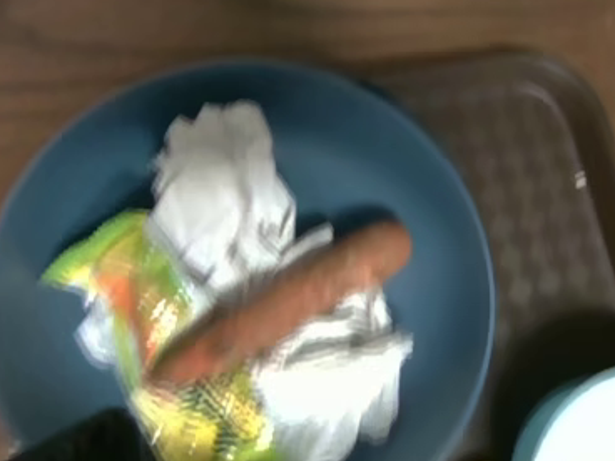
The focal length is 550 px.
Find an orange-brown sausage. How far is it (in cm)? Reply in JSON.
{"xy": [284, 299], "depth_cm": 23.1}
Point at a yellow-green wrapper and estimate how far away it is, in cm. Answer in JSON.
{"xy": [182, 430], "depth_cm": 22.5}
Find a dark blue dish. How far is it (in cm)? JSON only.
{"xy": [425, 196], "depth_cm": 24.6}
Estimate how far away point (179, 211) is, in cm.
22.0
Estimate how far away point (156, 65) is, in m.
0.272
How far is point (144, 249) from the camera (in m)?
0.217
